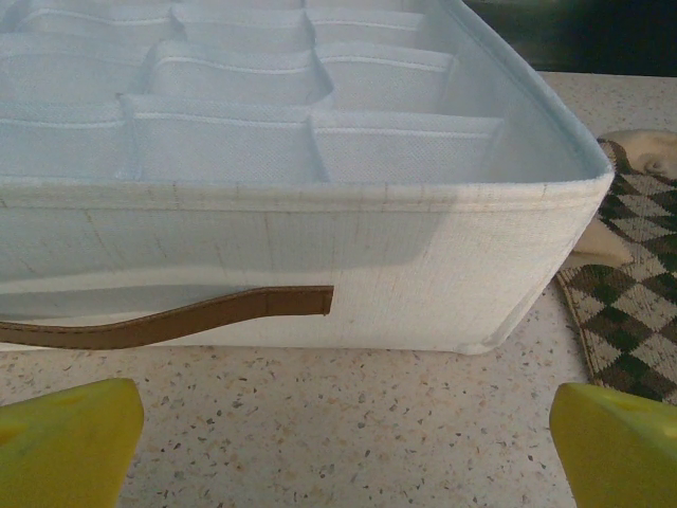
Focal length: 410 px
What distance separates the white fabric organizer at [318, 243] from the camera?
A: 3.2 in
B: 4.9 in
C: 7.4 in

B

What distance separates the brown-and-tan argyle sock at [624, 296] from the camera?
A: 12.0 in
B: 8.4 in

B

What distance separates the spot at [252, 22] from the camera?
A: 9.4 in
B: 4.4 in

A

What distance separates the spot at [26, 301] from the camera?
A: 5.6 in
B: 8.4 in

A

What distance separates the spot at [22, 452] from the camera?
A: 10.3 in
B: 2.5 in
C: 5.0 in

B

What distance separates the spot at [70, 217] from the camera?
A: 2.6 in
B: 4.5 in
C: 1.5 in
D: 0.9 in

B

need distance the spot at [70, 217] to the spot at [504, 125]
A: 6.2 in
B: 12.2 in
C: 23.9 in

A

Along the viewing direction, how far away is the spot at [495, 463]?
A: 29.6 in
B: 63.2 in
C: 13.8 in
D: 6.5 in

D

